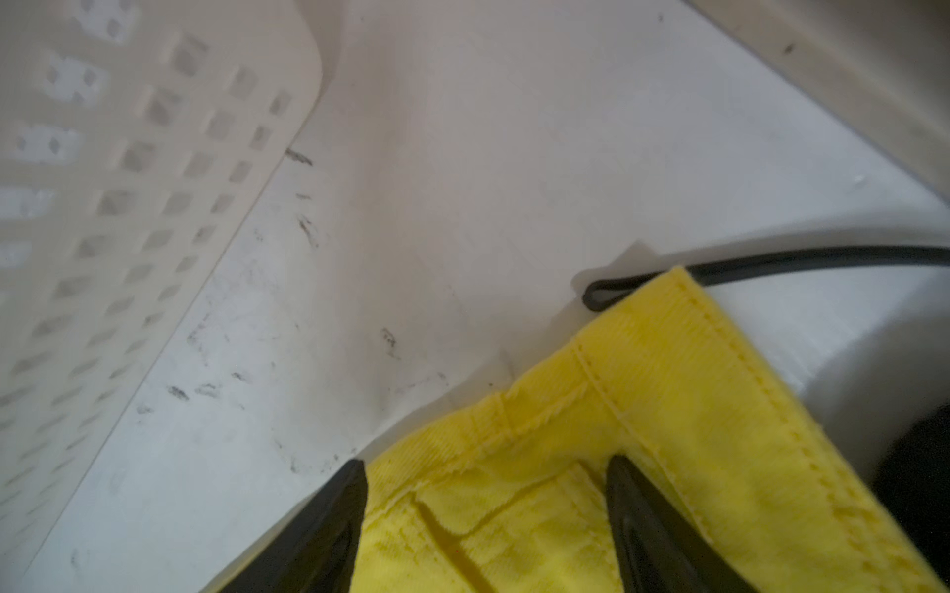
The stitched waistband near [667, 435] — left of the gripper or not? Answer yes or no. No.
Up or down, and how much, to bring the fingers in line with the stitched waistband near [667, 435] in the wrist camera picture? Up by 1.5 cm.
